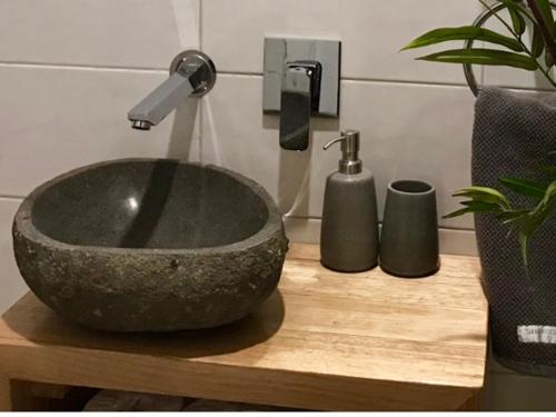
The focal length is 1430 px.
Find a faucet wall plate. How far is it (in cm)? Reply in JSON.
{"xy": [303, 53], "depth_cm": 195.1}
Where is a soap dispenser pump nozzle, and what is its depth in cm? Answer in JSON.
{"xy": [348, 151], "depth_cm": 190.9}
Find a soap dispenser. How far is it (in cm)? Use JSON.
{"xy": [349, 212], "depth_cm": 191.2}
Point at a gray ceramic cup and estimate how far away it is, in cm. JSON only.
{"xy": [409, 230], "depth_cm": 190.8}
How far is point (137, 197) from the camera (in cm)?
198.9
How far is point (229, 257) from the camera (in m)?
1.692
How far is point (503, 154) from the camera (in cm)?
180.2
